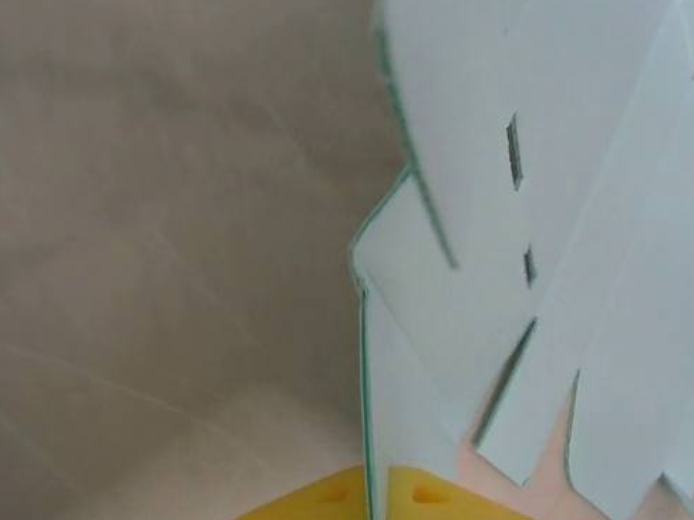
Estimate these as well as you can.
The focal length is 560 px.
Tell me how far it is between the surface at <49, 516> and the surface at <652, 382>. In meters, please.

0.230 meters

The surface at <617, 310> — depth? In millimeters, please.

208 millimeters

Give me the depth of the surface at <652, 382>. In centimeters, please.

23.2 centimeters

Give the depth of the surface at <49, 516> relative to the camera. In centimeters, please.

9.3 centimeters

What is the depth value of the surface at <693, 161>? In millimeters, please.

243 millimeters

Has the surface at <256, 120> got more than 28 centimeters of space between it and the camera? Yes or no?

No

